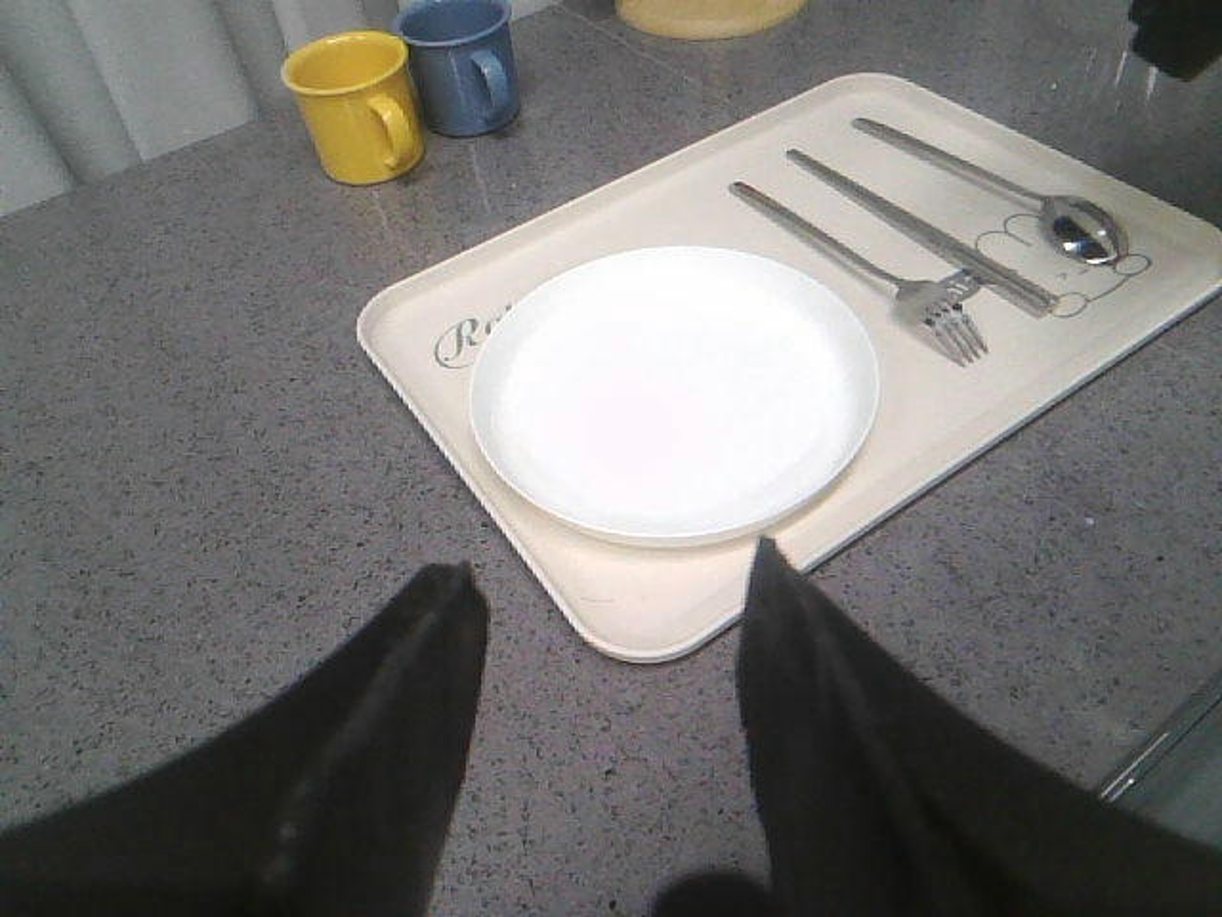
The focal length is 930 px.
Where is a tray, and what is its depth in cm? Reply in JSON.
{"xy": [638, 602], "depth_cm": 36.4}
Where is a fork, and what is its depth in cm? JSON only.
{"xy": [930, 304], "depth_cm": 45.2}
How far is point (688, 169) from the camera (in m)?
0.565
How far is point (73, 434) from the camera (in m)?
0.466
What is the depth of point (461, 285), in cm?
51.1
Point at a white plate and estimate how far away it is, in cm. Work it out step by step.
Pixel: (669, 396)
Edge pixels: (470, 396), (877, 396)
Size in pixels = 877 − 470 = 407 px
Real size ≈ 18.1 cm
Distance from the camera = focal length × real size ÷ size in pixels = 930 × 18.1 ÷ 407 = 41.4 cm
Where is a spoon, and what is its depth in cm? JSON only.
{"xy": [1075, 224], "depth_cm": 48.1}
